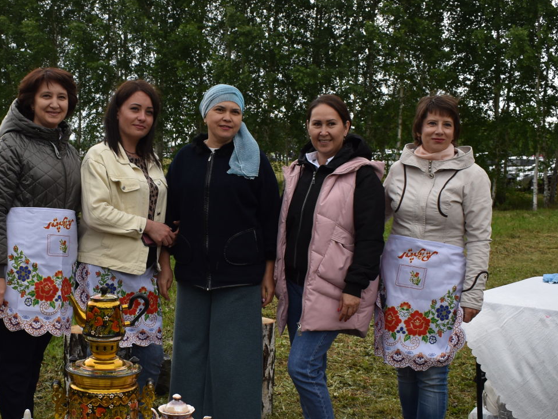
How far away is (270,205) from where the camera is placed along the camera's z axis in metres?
3.29

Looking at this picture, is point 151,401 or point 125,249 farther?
point 125,249

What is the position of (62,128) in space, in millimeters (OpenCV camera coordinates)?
(-1086, -405, 3318)

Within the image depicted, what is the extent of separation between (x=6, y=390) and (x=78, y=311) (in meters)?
1.46

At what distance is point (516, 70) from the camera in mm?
19184

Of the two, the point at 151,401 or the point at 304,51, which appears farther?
the point at 304,51

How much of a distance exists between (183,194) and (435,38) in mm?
16418

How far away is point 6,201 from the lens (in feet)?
10.0

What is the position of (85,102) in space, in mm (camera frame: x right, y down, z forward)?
(-6116, -3398, 21095)

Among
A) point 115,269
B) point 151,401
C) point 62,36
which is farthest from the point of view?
point 62,36

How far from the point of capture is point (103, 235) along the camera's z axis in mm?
3147

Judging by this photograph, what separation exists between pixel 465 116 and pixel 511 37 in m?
2.32

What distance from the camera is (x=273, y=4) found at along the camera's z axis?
1891cm

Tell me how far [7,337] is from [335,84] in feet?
51.5

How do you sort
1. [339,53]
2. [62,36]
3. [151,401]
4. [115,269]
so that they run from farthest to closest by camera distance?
[62,36]
[339,53]
[115,269]
[151,401]

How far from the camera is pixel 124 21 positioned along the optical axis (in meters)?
19.8

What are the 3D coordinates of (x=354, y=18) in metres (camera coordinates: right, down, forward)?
(1.91, -4.97, 18.46)

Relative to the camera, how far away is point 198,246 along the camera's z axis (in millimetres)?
3135

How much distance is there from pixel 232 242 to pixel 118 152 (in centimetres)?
68

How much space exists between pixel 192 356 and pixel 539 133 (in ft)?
59.0

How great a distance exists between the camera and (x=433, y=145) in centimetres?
337

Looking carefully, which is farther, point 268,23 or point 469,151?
point 268,23

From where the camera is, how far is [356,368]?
18.3 ft
